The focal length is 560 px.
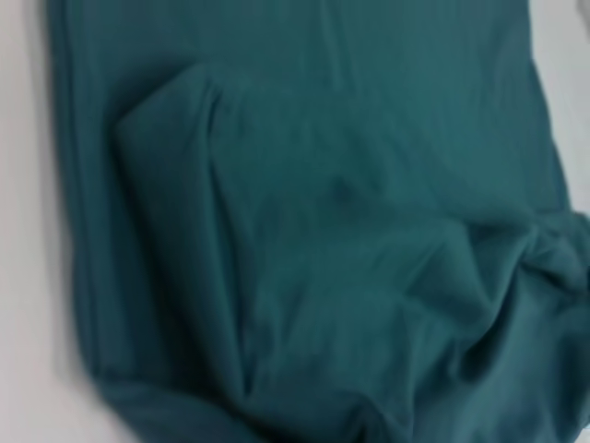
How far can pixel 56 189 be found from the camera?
0.18m

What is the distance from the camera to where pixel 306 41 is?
307 millimetres

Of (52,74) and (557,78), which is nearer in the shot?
(52,74)

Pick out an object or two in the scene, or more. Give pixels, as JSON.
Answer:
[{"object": "shirt", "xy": [350, 232]}]

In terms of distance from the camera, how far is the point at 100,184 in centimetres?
19.8

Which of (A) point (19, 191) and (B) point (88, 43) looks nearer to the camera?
(A) point (19, 191)

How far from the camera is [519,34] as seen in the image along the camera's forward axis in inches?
22.35

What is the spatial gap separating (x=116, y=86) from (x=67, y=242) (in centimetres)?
6.5

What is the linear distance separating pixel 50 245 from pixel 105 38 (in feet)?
0.28

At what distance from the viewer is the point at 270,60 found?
282mm

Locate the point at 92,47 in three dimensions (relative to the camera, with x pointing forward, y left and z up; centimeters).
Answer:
(20.9, 7.2, 6.5)

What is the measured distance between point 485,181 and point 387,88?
126mm

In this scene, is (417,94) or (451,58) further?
(451,58)

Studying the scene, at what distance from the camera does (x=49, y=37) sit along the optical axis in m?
0.20

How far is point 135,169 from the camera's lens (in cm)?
20.6

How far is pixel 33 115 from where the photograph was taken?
186mm

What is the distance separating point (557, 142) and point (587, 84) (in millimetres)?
231

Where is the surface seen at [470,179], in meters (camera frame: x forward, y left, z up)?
(0.412, -0.133, 0.033)
